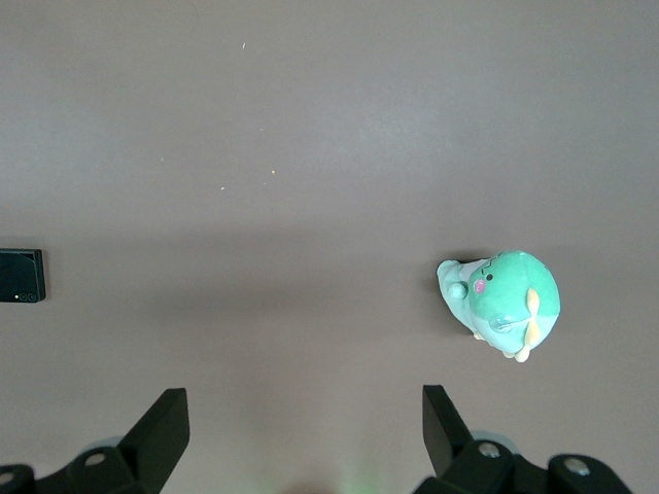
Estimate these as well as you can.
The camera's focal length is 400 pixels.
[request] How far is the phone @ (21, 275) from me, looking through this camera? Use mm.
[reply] Depth: 607 mm.
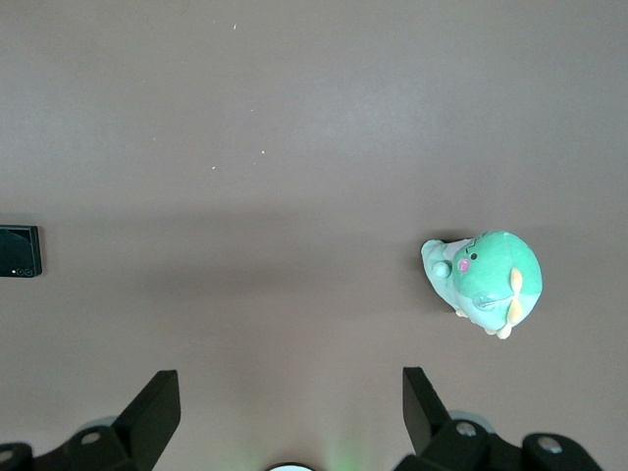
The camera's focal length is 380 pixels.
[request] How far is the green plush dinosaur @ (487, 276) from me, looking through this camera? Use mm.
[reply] Depth: 450 mm.
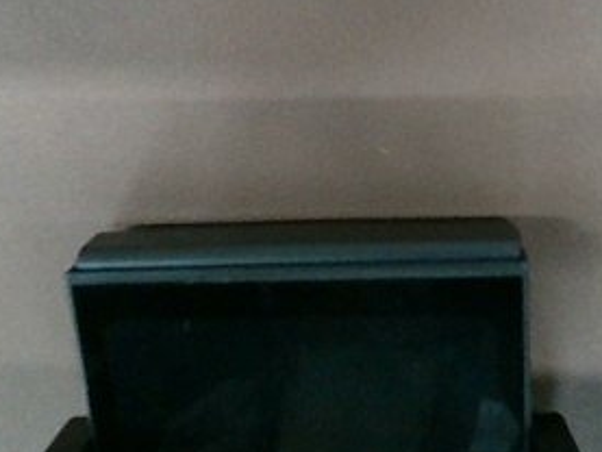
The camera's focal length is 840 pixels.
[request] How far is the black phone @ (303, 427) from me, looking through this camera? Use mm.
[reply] Depth: 139 mm.
